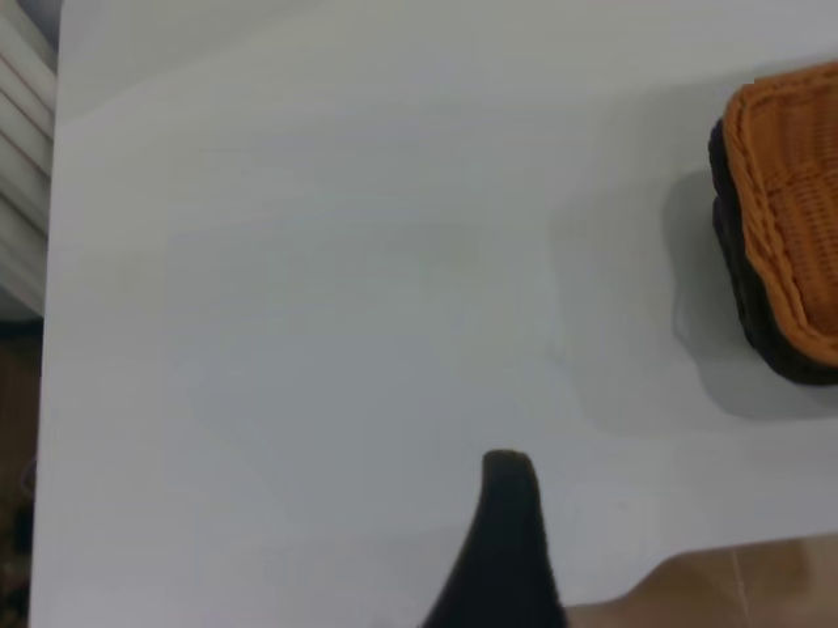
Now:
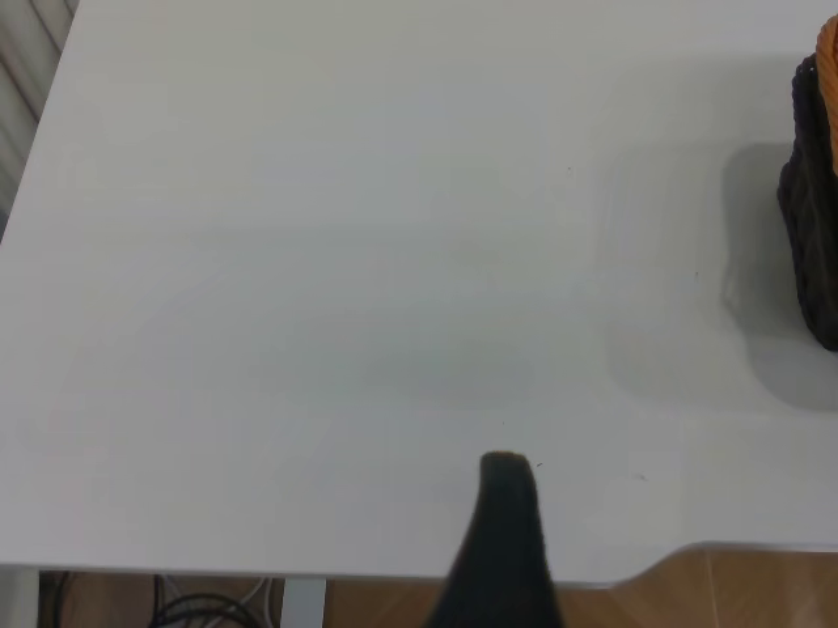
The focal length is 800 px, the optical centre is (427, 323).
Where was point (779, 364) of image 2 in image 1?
[729, 382]
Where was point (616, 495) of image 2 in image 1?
[605, 523]
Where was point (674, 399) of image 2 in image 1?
[644, 429]
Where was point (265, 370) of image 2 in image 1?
[293, 463]
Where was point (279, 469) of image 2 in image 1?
[322, 548]
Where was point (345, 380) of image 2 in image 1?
[362, 459]
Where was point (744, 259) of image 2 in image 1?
[689, 288]
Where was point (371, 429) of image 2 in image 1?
[392, 500]
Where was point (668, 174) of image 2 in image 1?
[613, 217]
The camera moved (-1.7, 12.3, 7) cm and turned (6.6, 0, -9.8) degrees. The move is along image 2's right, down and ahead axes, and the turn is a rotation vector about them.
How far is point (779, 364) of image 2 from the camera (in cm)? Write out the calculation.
In image 1: (729, 382)
Lens distortion: small
Corrected for the turn = (729, 382) rotated by (-6.6, 0, 9.8) degrees = (712, 527)
Disparity in y = 527 - 364 = 163 px
Pixels from centre = 527 - 323 = 204 px
Depth = (focal length · move down - pixels from centre · move ahead) / disparity = (800 · 12.3 - 204 · 7) / 163 = (9840 - 1428) / 163 = 8412 / 163 = 51.6 cm
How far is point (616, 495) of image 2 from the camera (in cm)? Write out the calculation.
In image 1: (605, 523)
Lens distortion: small
Corrected for the turn = (605, 523) rotated by (-6.6, 0, 9.8) degrees = (566, 653)
Disparity in y = 653 - 495 = 158 px
Pixels from centre = 653 - 323 = 330 px
Depth = (focal length · move down - pixels from centre · move ahead) / disparity = (800 · 12.3 - 330 · 7) / 158 = (9840 - 2310) / 158 = 7530 / 158 = 47.7 cm
